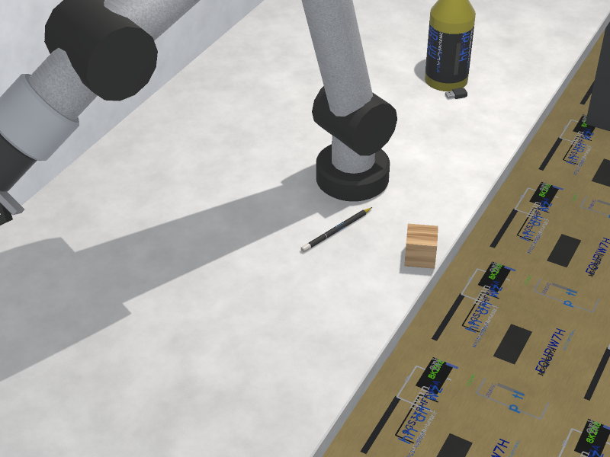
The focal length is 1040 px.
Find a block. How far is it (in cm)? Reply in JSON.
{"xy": [421, 246], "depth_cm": 128.2}
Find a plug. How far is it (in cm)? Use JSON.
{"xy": [457, 94], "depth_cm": 158.0}
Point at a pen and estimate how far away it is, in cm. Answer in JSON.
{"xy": [334, 230], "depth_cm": 134.9}
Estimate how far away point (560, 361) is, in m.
2.29
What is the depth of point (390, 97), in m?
1.59
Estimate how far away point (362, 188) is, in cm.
138.5
